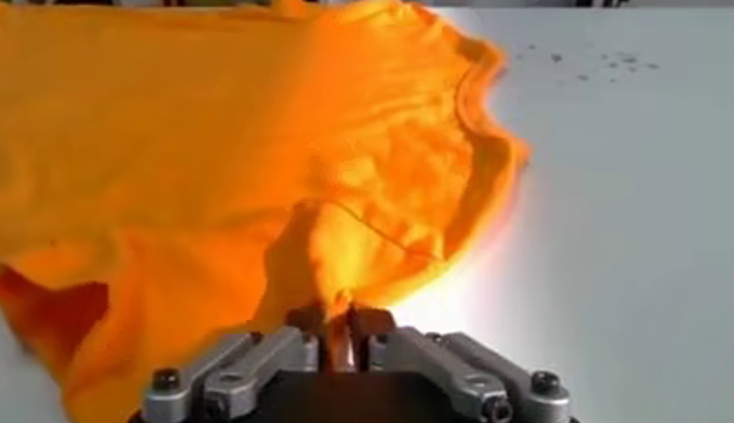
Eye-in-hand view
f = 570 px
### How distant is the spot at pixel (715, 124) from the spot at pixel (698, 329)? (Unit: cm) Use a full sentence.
The estimated distance from the spot at pixel (715, 124) to the spot at pixel (698, 329) is 18.5 cm.

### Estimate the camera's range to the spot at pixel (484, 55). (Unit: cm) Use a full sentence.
The spot at pixel (484, 55) has a depth from the camera of 44.1 cm.

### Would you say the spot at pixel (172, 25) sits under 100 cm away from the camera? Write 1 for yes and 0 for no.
1

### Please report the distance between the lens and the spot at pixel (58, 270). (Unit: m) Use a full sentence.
The spot at pixel (58, 270) lies at roughly 0.239 m from the camera.

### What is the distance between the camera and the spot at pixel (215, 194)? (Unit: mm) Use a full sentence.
The range from the camera to the spot at pixel (215, 194) is 289 mm.

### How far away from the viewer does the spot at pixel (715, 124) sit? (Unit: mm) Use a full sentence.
The z-distance from the camera to the spot at pixel (715, 124) is 359 mm.

